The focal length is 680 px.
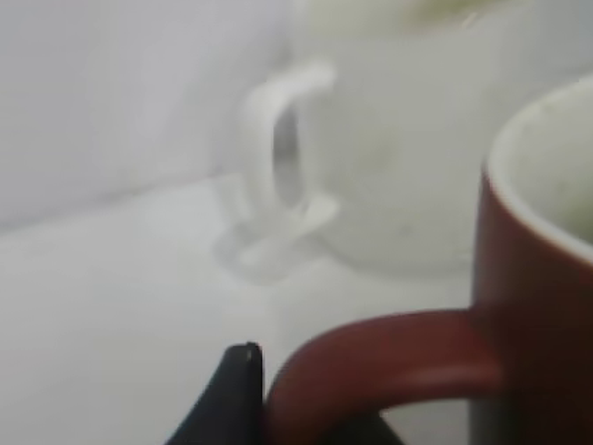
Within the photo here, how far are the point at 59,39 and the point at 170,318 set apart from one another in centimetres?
12.2

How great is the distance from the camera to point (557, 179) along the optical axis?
11.3 centimetres

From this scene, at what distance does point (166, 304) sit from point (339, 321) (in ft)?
0.213

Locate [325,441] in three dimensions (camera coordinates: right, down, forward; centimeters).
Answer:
(0.4, 2.7, 8.6)

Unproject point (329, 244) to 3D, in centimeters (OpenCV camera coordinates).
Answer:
(1.3, 0.8, 25.9)

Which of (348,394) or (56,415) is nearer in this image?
(348,394)

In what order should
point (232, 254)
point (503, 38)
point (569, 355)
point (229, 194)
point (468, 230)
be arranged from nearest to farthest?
point (569, 355) < point (503, 38) < point (468, 230) < point (232, 254) < point (229, 194)

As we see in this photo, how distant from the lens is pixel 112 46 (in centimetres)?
28.0

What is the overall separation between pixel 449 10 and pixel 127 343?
0.554 ft

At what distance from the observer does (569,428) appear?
0.255 ft

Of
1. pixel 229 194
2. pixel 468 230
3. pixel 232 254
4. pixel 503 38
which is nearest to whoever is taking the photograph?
pixel 503 38

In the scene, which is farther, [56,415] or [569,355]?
[56,415]

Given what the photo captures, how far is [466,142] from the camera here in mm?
217

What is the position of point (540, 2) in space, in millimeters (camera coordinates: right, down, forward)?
(115, -104, 330)

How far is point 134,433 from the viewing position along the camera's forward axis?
20.4 cm

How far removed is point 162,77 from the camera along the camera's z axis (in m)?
0.293

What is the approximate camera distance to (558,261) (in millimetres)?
75

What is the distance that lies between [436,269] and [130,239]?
0.128 metres

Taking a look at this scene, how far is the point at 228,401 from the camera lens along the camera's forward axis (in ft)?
0.314

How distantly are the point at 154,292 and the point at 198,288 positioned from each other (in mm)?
17

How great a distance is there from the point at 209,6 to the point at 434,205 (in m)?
0.130

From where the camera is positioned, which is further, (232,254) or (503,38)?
(232,254)

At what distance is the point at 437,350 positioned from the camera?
86mm
